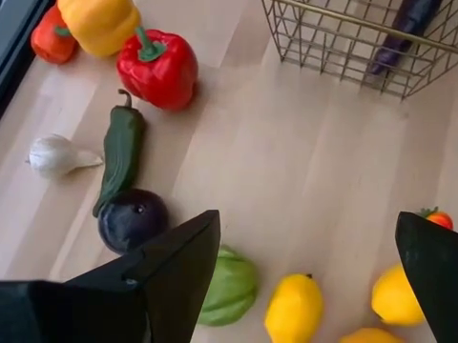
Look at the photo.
Compare the orange-yellow pepper at (102, 20) and the green stem at (153, 49): which one is closer to the gripper's fingertips? -> green stem
Right or left — which way should the gripper go to back away from the purple eggplant at (407, 20)? -> left
Would a 700 millimetres forward shift leave the gripper's fingertips beyond the purple eggplant at (407, 20)? -> yes
